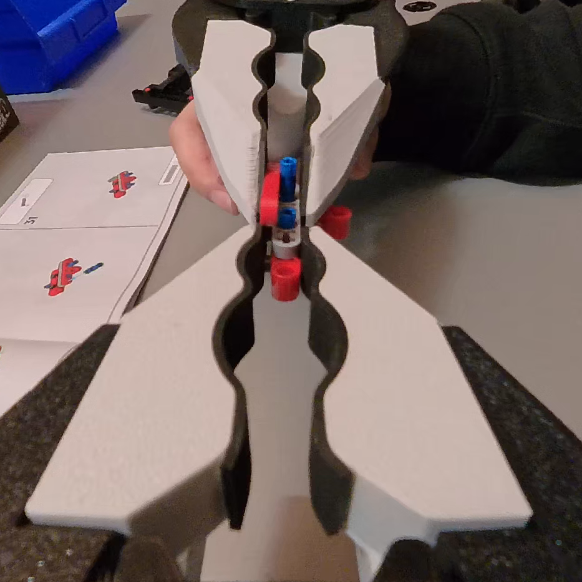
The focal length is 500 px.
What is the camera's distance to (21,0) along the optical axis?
23.53 inches

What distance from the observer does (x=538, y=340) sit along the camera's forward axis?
0.708 feet

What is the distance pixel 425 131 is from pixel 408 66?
0.127 feet

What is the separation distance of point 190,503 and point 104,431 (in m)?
0.018

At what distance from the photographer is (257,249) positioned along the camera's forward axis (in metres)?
0.126

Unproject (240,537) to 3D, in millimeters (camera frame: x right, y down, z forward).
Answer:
(-17, 83, 171)

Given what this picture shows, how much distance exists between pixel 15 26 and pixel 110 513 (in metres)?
0.501

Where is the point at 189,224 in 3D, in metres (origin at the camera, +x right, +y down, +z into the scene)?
(-0.061, -0.041, 0.302)

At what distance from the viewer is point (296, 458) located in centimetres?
18.9

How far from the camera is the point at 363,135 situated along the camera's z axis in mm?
159

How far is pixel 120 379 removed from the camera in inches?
3.31

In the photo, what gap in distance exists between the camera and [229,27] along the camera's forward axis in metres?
0.190

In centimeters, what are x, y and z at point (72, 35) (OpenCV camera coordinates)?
(-21.7, -25.5, 49.0)

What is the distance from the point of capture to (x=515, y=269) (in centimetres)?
24.7

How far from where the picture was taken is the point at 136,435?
7.4 centimetres
